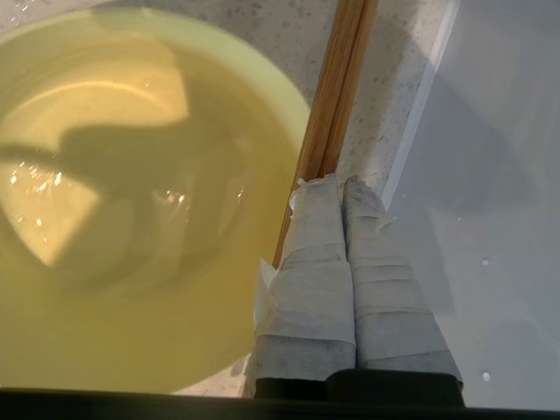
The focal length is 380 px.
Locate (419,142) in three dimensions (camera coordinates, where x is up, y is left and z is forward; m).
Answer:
(0.030, -0.062, 0.163)

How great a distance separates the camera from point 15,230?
134mm

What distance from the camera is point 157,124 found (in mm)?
145

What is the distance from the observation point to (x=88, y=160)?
0.460 feet

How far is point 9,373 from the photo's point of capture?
0.369 feet

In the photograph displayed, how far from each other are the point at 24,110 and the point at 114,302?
0.247ft

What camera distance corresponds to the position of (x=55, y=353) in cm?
12.7

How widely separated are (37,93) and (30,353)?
82 millimetres

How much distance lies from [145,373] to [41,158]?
0.274ft

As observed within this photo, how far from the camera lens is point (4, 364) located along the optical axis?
0.113 meters

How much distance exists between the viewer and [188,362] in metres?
0.144

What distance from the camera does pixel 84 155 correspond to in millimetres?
139

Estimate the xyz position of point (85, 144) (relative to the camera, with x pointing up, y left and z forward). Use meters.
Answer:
(0.023, 0.069, 0.138)

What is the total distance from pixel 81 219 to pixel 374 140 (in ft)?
0.405

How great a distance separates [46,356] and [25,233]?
43 millimetres

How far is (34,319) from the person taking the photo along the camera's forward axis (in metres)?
0.129

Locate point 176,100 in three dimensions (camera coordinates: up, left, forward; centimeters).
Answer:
(4.0, 3.8, 14.1)
